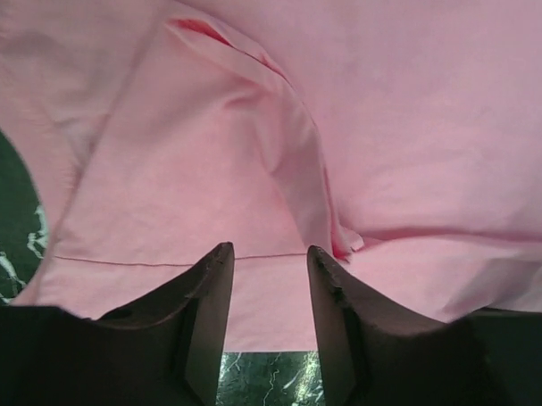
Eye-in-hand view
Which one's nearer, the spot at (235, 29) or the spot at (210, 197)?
The spot at (235, 29) sits closer.
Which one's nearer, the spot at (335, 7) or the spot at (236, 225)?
The spot at (335, 7) sits closer.
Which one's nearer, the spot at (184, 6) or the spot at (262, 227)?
The spot at (184, 6) sits closer.
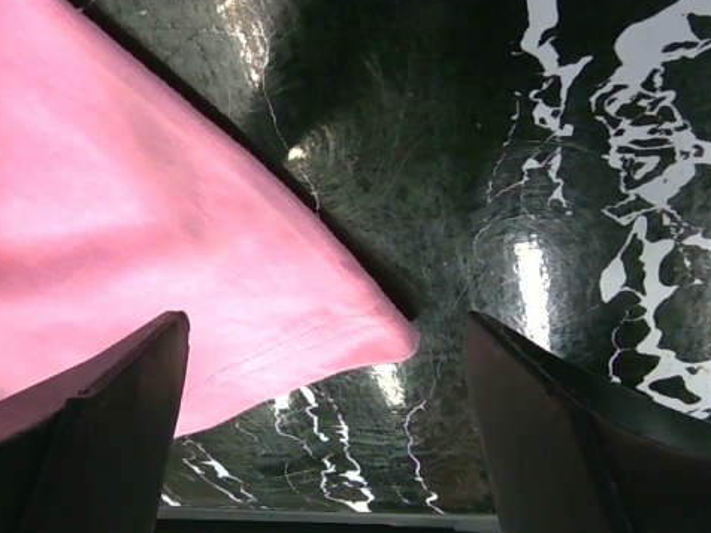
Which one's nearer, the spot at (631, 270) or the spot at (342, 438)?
The spot at (631, 270) sits closer.
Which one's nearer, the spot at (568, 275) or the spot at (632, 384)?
The spot at (568, 275) sits closer.
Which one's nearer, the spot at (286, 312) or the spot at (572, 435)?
The spot at (572, 435) sits closer.
